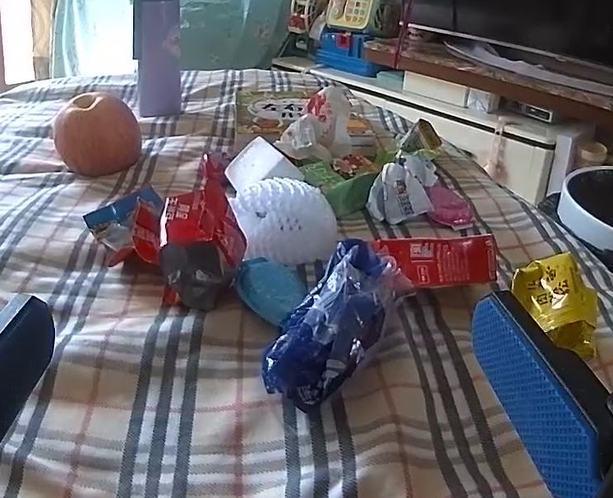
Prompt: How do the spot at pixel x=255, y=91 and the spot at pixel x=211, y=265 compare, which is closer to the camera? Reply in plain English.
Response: The nearer to the camera, of the spot at pixel x=255, y=91 and the spot at pixel x=211, y=265, is the spot at pixel x=211, y=265.

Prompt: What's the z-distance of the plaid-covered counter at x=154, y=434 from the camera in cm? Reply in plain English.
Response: Measured from the camera, the plaid-covered counter at x=154, y=434 is 24.0 cm away.

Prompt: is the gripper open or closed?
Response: Open

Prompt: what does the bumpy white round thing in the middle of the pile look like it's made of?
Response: It looks like knitted or crocheted yarn.

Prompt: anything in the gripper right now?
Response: No, nothing

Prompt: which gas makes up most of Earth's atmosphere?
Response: Nitrogen

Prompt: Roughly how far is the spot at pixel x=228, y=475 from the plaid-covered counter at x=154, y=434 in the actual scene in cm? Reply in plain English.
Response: The estimated distance from the plaid-covered counter at x=154, y=434 to the spot at pixel x=228, y=475 is 4.5 cm.

